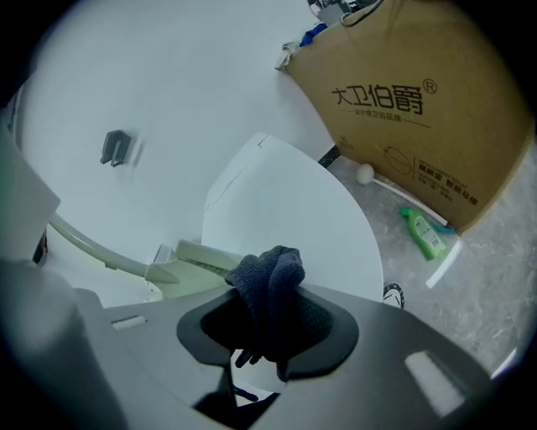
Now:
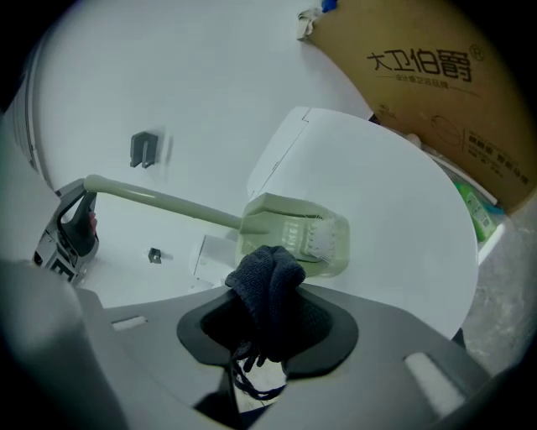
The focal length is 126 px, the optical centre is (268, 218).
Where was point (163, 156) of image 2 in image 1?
[132, 158]
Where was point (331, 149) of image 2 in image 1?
[268, 174]
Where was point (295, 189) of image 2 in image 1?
[236, 207]
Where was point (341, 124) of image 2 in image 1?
[281, 153]
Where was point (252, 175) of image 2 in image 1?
[211, 190]
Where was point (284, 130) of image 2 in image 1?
[243, 152]
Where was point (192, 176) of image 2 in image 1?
[156, 182]
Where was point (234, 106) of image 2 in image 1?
[206, 122]
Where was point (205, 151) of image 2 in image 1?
[172, 160]
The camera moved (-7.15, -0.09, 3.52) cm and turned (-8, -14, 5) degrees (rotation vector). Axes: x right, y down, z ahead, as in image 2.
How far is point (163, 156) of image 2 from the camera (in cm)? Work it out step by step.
Match in image 1: (132, 158)
Lens distortion: too large to triangulate
Depth ≈ 53.0 cm
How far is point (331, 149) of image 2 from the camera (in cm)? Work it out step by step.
Match in image 1: (268, 174)
Lens distortion: too large to triangulate
Depth ≈ 21.5 cm
